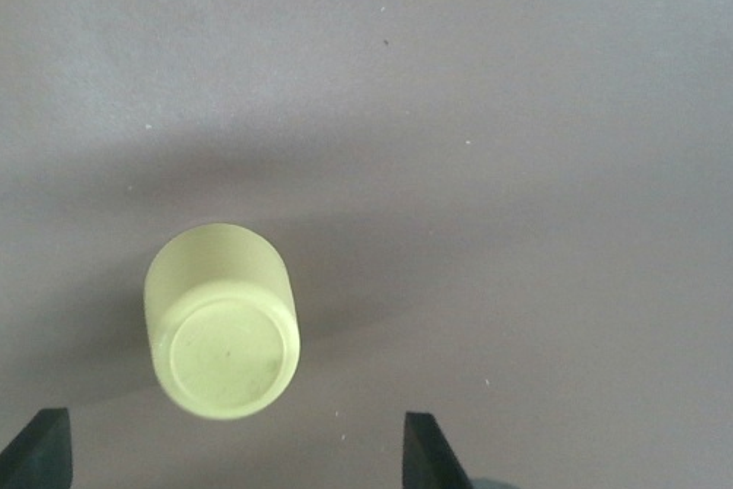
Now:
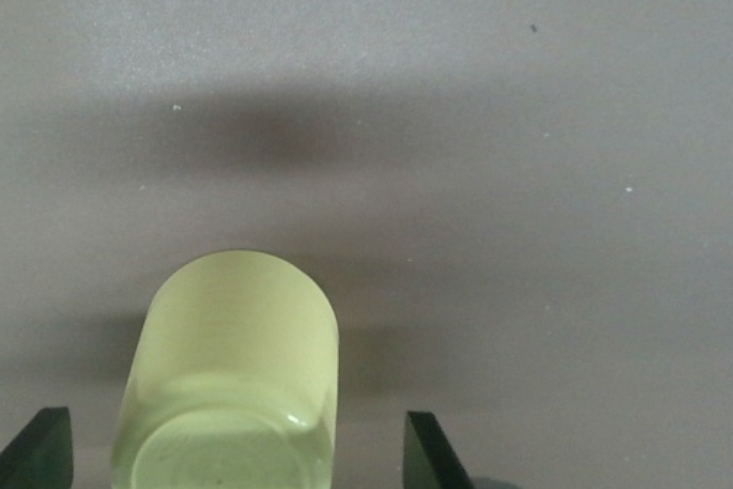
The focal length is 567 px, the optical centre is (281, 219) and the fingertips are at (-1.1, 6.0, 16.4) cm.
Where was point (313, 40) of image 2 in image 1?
[240, 67]
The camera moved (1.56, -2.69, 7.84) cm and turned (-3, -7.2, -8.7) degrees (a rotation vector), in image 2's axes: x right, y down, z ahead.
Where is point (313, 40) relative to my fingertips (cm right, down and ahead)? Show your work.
Same point in image 1: (240, 67)
Lens distortion: small
Corrected for the turn = (240, 67) rotated by (3, 7.2, 8.7) degrees = (337, 35)
Disparity in x = 337 − 313 = 24 px
Pixels from centre = 337 − 281 = 56 px
Depth = (focal length × move right − pixels from centre × move ahead) ÷ disparity = (567 × 1.56 − 56 × 7.84) ÷ 24 = (884.52 − 439.04) ÷ 24 = 445.48 ÷ 24 = 18.6 cm
Right of the camera = (x − centre x) × depth ÷ focal length = (313 − 281) × 18.6 ÷ 567 = 1.0 cm
Down from the camera = (y − centre y) × depth ÷ focal length = (40 − 219) × 18.6 ÷ 567 = -5.9 cm
From the fingertips = (right, down, depth) − fingertips = (1.0, -5.9, 18.6) − (-1.1, 6.0, 16.4) = (2.1, -11.9, 2.2) cm
Between the fingers? no
